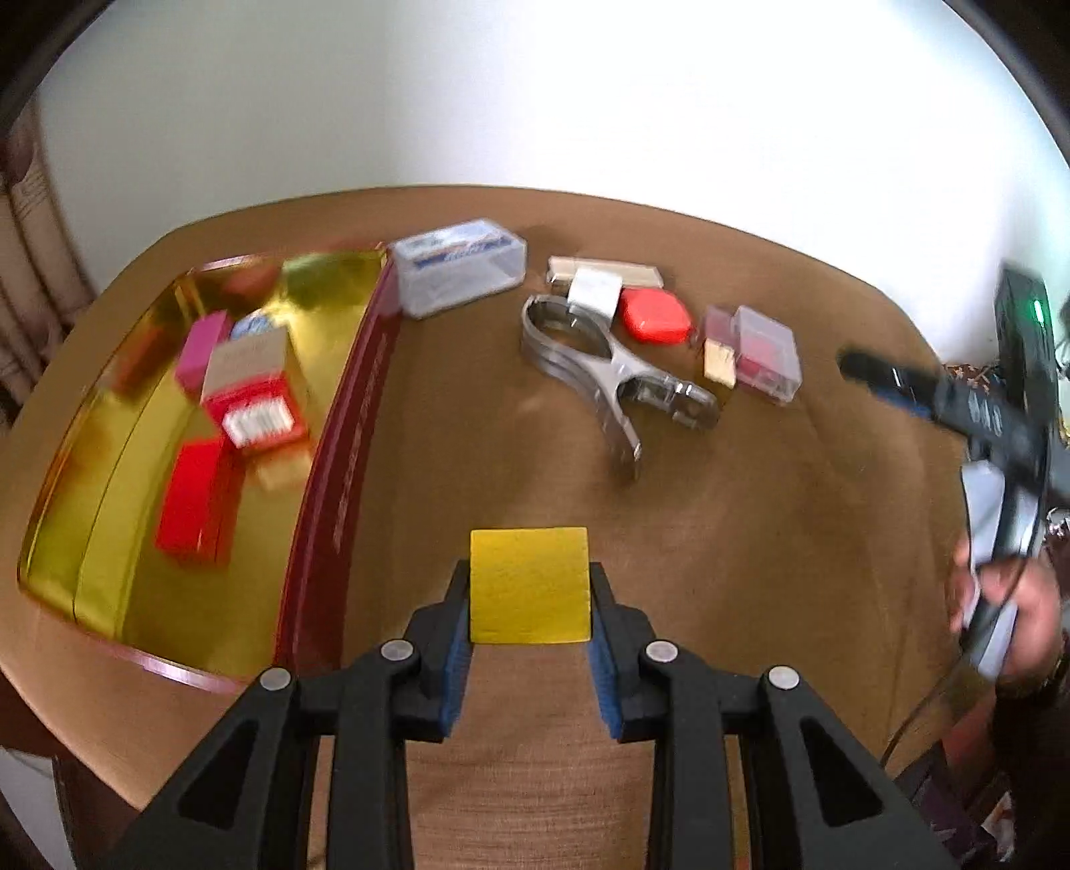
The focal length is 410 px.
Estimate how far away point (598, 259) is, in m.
0.313
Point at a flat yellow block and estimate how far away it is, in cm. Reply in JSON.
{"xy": [529, 586], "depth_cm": 9.8}
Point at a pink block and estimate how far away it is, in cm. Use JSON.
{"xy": [200, 349], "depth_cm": 19.1}
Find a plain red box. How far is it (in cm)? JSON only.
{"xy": [194, 499], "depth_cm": 13.8}
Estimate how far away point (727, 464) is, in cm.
20.4
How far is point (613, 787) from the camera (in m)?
0.113
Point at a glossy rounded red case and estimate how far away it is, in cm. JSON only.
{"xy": [654, 316], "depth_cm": 24.7}
